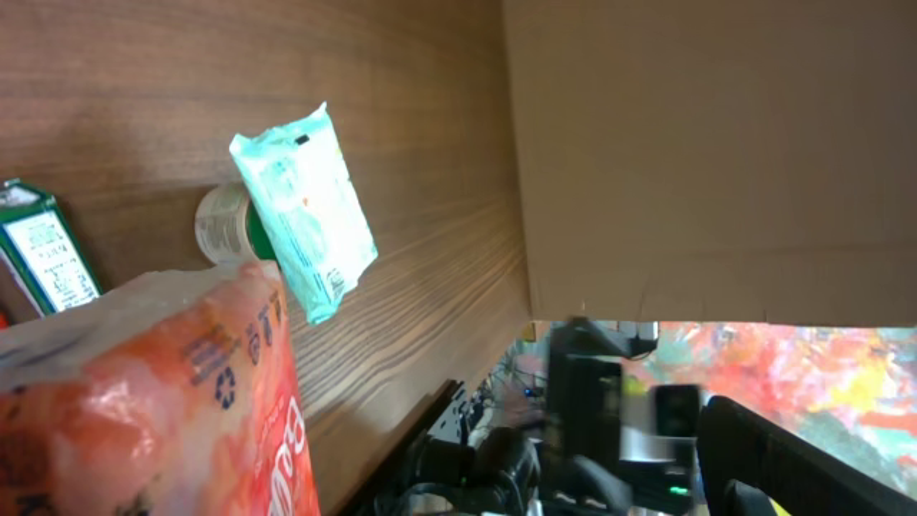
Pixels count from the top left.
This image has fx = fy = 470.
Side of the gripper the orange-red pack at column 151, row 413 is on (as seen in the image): left
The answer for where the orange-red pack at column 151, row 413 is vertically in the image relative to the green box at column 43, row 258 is down.
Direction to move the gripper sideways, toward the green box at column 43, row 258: left.
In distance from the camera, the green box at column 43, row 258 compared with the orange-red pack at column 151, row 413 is farther.
